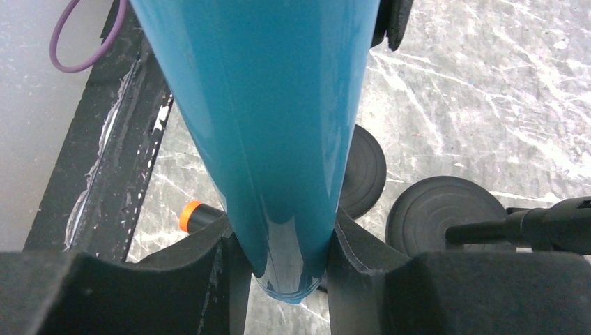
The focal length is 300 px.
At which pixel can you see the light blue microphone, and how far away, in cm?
[265,104], 5.1 cm

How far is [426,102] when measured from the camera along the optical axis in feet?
1.089

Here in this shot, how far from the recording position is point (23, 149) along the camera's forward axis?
363 mm

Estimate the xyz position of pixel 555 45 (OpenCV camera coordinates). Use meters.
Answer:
(0.286, -0.135, 0.336)

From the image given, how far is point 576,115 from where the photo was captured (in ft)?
1.022

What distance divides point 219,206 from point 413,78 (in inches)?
10.19

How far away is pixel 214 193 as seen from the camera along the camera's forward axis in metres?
0.329

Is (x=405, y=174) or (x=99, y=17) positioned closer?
(x=405, y=174)

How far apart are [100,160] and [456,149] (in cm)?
39.7

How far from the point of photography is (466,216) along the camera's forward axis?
27.9 centimetres

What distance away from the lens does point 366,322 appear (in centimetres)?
5.9

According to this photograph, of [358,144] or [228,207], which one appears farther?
[358,144]

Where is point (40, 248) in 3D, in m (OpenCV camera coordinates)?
(-0.283, 0.090, 0.325)

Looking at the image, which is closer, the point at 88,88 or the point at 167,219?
the point at 167,219

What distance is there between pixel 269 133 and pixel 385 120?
29.6 cm

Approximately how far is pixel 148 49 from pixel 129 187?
18.1cm

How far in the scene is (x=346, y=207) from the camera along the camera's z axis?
304mm

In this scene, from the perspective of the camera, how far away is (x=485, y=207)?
0.281m
